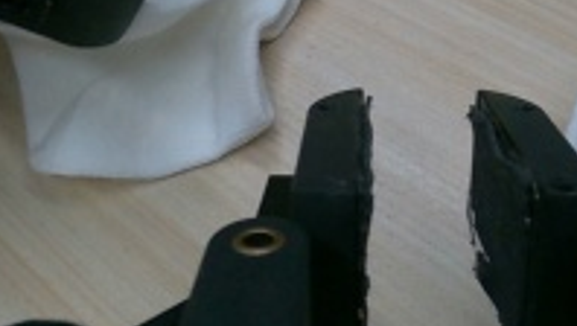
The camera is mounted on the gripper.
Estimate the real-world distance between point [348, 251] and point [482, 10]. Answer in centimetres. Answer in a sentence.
Between point [348, 251] and point [482, 10], the distance is 13.1 cm.
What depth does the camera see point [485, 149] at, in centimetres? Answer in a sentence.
Relative to the camera, point [485, 149] sits at a depth of 8.6 cm.
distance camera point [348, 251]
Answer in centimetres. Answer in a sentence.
In camera coordinates, point [348, 251] has a depth of 7.5 cm.
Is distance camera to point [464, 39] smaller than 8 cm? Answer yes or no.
No.
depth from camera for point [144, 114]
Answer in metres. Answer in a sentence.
Along the camera's viewing axis, point [144, 114] is 0.178 m out.
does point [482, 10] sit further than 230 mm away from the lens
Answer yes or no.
No.
